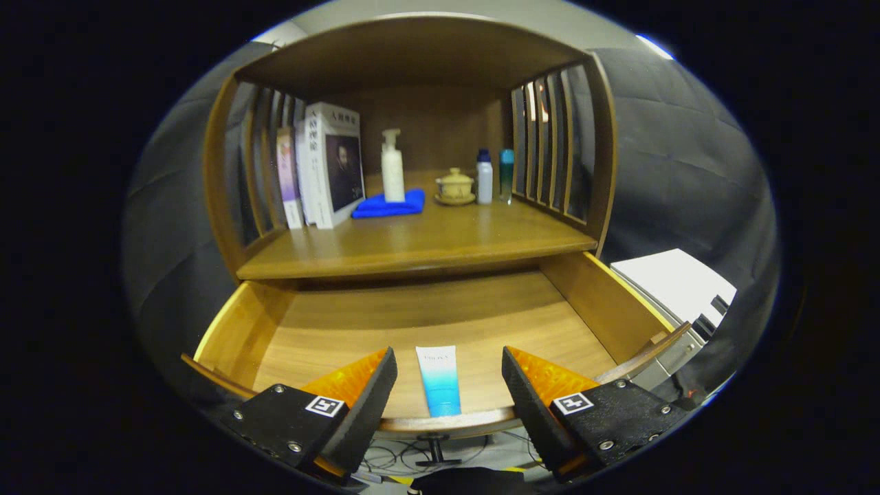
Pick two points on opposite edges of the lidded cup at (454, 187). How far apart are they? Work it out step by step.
Actual size ≈ 7.3 cm
Edge pixels: (437, 187), (472, 187)
Size in the image = 472 − 437 = 35 px
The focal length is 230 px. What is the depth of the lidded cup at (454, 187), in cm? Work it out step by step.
Depth = focal length × actual size ÷ size in the image = 230 × 7.3 ÷ 35 = 48.0 cm
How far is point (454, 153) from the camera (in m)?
0.52
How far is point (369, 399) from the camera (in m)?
0.08
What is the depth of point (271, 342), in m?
0.25
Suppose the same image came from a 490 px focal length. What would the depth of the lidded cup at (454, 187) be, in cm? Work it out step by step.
Depth = focal length × actual size ÷ size in the image = 490 × 7.3 ÷ 35 = 102.2 cm
